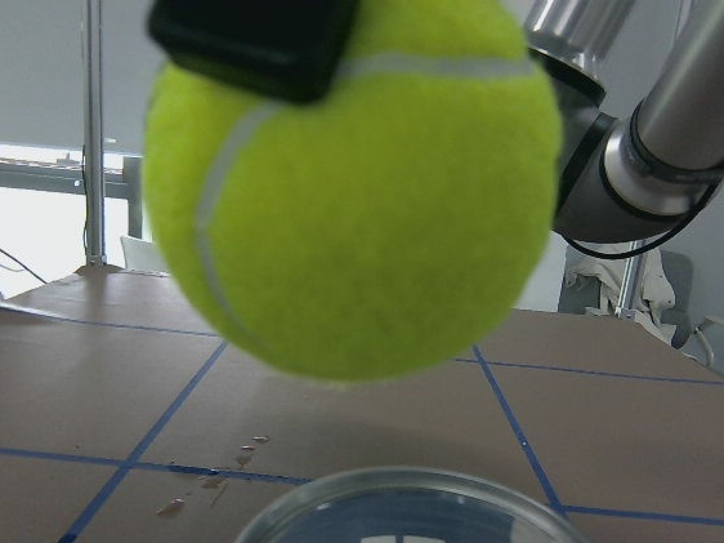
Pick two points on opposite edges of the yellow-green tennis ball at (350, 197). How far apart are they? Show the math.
Actual size ≈ 7.1 cm
Edges: (165, 259), (560, 128)
Size in the image = √((560 − 165)² + (259 − 128)²) = 416 px
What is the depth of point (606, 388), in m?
0.884
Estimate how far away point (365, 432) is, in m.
0.667
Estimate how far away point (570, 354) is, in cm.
104.1
